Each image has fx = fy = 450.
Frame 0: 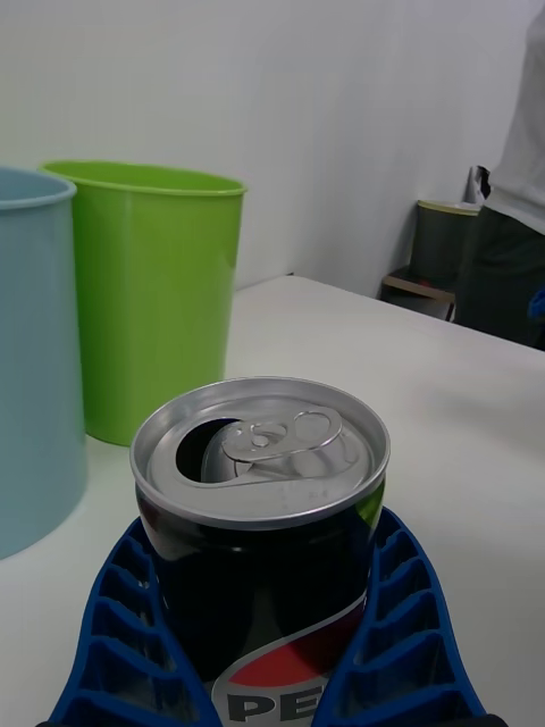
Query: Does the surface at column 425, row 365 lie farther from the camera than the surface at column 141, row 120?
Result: yes
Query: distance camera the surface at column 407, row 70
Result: Maybe 103.7 centimetres.
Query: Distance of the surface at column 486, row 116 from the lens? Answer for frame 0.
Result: 178.0 centimetres or so.
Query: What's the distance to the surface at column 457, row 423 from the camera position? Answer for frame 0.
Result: It's roughly 50.5 centimetres from the lens.
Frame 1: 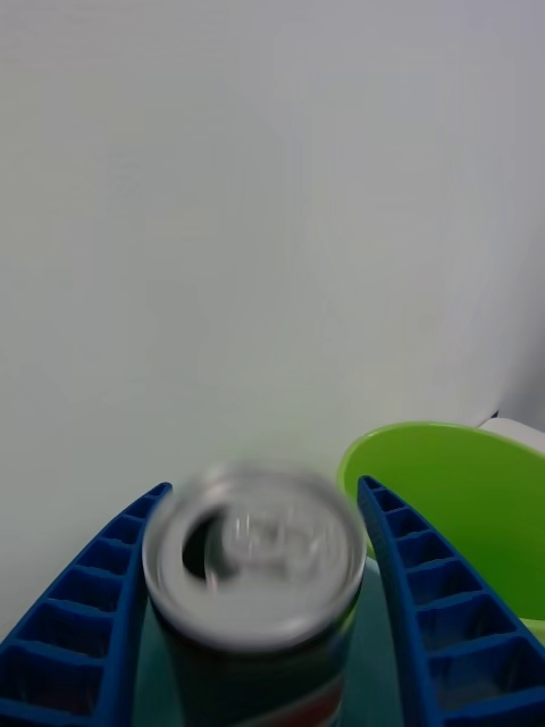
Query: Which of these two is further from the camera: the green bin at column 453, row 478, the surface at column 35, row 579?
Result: The more distant is the green bin at column 453, row 478.
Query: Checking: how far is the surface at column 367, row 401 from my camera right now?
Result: Around 46.6 centimetres.
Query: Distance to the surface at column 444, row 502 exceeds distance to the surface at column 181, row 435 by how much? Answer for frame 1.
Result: Estimated 5.6 centimetres.
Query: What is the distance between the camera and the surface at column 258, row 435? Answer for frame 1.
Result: It's roughly 36.4 centimetres from the lens.
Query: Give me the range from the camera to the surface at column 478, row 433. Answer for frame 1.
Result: Close to 33.4 centimetres.
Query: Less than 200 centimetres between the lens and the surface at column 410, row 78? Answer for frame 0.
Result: yes
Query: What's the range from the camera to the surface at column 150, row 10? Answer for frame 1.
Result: About 19.8 centimetres.
